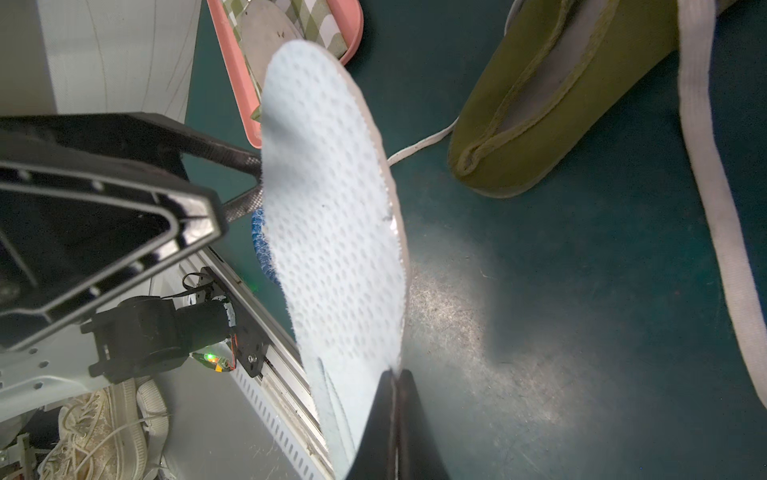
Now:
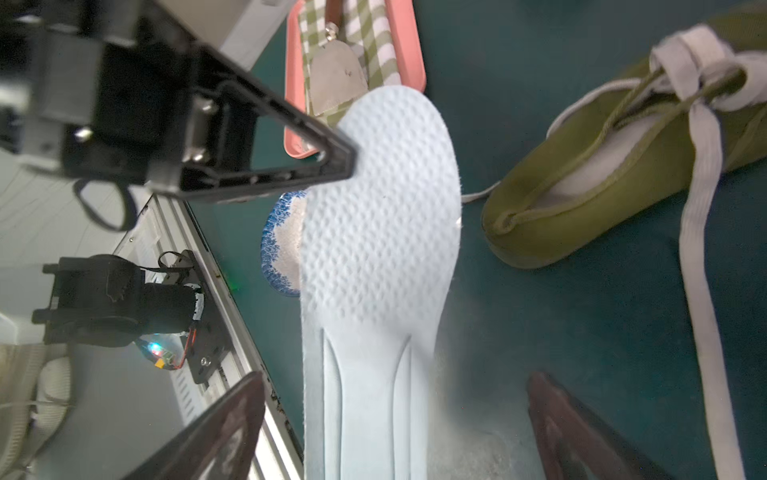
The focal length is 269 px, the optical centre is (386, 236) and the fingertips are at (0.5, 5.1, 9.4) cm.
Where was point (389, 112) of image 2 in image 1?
[288, 91]
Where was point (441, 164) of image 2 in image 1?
[355, 140]
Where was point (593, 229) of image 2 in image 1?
[573, 134]
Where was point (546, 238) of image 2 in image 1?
[518, 162]
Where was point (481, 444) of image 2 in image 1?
[502, 373]
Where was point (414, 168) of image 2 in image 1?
[334, 157]
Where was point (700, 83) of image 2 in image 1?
out of view
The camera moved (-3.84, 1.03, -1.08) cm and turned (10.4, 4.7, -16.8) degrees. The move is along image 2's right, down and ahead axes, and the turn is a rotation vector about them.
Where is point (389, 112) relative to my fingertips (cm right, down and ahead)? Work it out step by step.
Same point in image 1: (288, 91)
Lens distortion: small
Without the rotation = (288, 91) rotated by (-10.4, -4.7, 16.8) degrees = (309, 122)
Parallax in x = 309 - 389 = -80 px
Pixels from centre = 309 - 386 = -77 px
Depth = (focal length × move right - pixels from centre × move ahead) / parallax = (269 × (-3.84) - (-77) × (-1.08)) / (-80) = (-1032.96 - 83.16) / (-80) = -1116.12 / (-80) = 14.0 cm
Right of the camera ≈ 0.1 cm
Down from the camera ≈ -6.0 cm
From the fingertips = (right, down, depth) - fingertips = (0.1, -6.0, 14.0) - (0.5, 5.1, 9.4) = (-0.4, -11.1, 4.6) cm
Between the fingers? no
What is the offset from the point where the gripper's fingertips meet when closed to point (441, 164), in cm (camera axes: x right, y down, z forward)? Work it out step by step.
Same point in image 1: (355, 140)
Lens distortion: small
Without the rotation = (355, 140) rotated by (-10.4, -4.7, 16.8) degrees = (356, 183)
Parallax in x = 356 - 441 = -85 px
Pixels from centre = 356 - 386 = -30 px
Depth = (focal length × move right - pixels from centre × move ahead) / parallax = (269 × (-3.84) - (-30) × (-1.08)) / (-85) = (-1032.96 - 32.4) / (-85) = -1065.36 / (-85) = 12.5 cm
Right of the camera ≈ 2.5 cm
Down from the camera ≈ -3.1 cm
From the fingertips = (right, down, depth) - fingertips = (2.5, -3.1, 12.5) - (0.5, 5.1, 9.4) = (2.0, -8.2, 3.1) cm
Between the fingers? no
